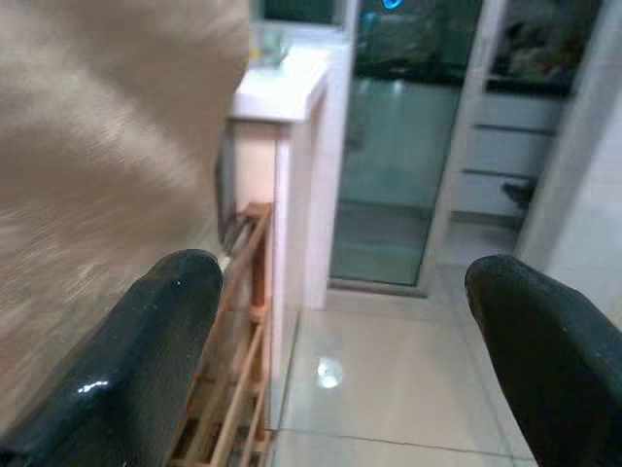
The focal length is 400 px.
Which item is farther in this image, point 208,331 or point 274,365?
point 274,365

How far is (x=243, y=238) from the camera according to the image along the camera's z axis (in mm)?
517

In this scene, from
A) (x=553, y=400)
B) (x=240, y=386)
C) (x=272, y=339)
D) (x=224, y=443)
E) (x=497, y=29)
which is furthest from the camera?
(x=497, y=29)

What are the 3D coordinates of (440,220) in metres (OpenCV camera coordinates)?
(0.433, -0.048, 1.339)

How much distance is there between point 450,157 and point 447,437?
793mm

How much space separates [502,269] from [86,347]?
84 millimetres

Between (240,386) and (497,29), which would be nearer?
(240,386)

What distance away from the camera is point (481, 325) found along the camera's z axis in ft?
0.32

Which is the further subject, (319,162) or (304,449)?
(319,162)

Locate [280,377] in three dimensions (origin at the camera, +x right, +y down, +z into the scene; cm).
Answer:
(-6.6, 29.0, 81.0)

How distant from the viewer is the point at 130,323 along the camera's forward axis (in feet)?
0.21

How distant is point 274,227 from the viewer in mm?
615

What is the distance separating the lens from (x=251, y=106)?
505mm

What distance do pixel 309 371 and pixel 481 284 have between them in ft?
3.41

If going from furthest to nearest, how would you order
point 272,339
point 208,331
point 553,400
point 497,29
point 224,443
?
point 497,29
point 272,339
point 224,443
point 208,331
point 553,400

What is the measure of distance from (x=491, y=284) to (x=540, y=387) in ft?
0.09

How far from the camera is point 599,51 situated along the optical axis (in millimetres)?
1100

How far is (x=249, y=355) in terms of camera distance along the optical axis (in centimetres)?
61.9

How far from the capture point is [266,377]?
0.76 meters

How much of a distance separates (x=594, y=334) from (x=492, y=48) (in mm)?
1237

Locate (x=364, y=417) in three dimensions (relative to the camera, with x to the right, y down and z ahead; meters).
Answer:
(0.127, 0.446, 0.964)

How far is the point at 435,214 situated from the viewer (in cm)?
133.3

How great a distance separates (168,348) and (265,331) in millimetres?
644
